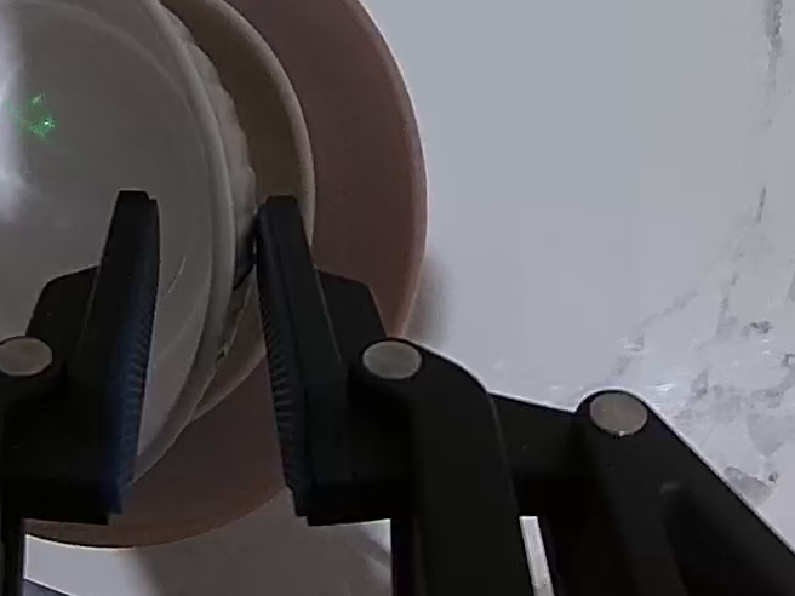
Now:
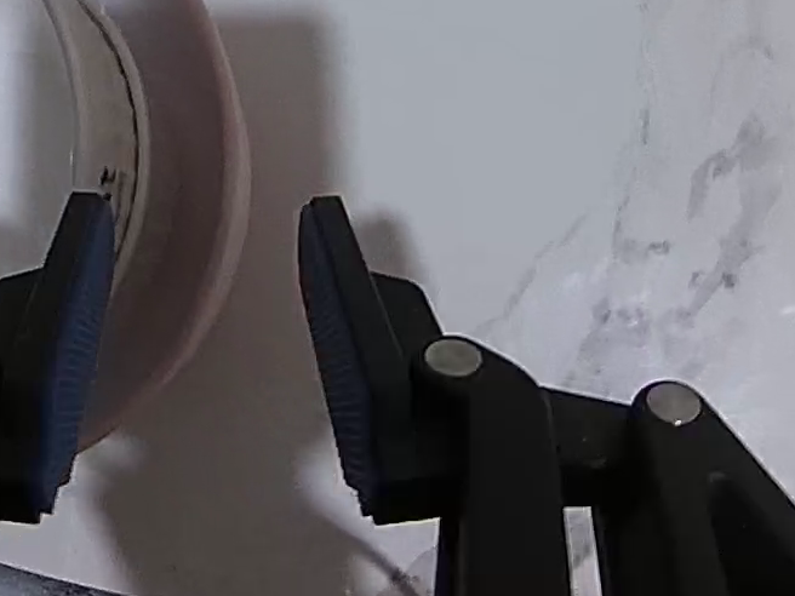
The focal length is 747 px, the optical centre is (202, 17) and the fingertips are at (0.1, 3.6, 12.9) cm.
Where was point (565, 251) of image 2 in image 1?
[672, 322]
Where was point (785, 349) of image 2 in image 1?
out of view
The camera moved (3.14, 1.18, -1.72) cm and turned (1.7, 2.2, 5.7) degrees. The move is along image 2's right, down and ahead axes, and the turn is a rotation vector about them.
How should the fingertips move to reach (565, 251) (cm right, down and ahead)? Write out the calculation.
Match in image 1: (672, 322)
Lens distortion: too large to triangulate
Depth by eye: about 18.9 cm
Right of the camera: about 10.4 cm
Down from the camera: about 6.7 cm
From the fingertips = (right, down, depth) - fingertips = (10.4, 6.7, 18.9) - (0.1, 3.6, 12.9) = (10.3, 3.1, 6.0) cm
Is that point where the fingertips would close? no
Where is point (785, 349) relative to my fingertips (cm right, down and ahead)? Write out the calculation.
Match in image 1: out of view, so can't triangulate
Depth by eye: about 15.2 cm
Right of the camera: about 17.1 cm
Down from the camera: about 9.7 cm
From the fingertips = (right, down, depth) - fingertips = (17.1, 9.7, 15.2) - (0.1, 3.6, 12.9) = (17.0, 6.1, 2.3) cm
Is that point where the fingertips would close? no
